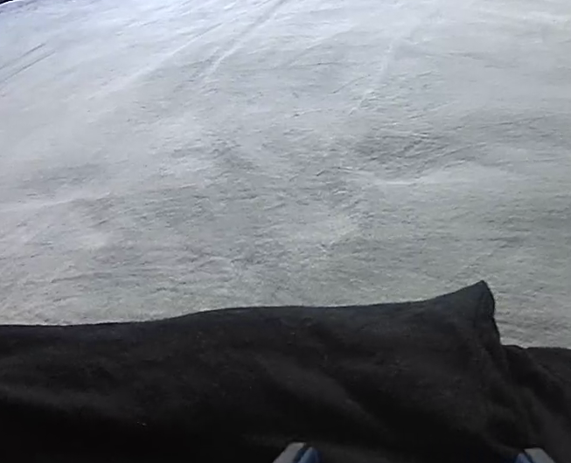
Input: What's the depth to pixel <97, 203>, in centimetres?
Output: 41.5 cm.
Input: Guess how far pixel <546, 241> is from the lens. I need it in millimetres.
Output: I'd estimate 285 mm.
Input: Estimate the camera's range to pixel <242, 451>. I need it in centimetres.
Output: Around 17.7 cm.
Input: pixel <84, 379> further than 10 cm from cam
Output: yes
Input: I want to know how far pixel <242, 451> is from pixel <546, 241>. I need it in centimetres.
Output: The distance is about 18.1 cm.
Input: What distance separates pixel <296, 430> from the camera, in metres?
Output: Somewhere near 0.177 m.
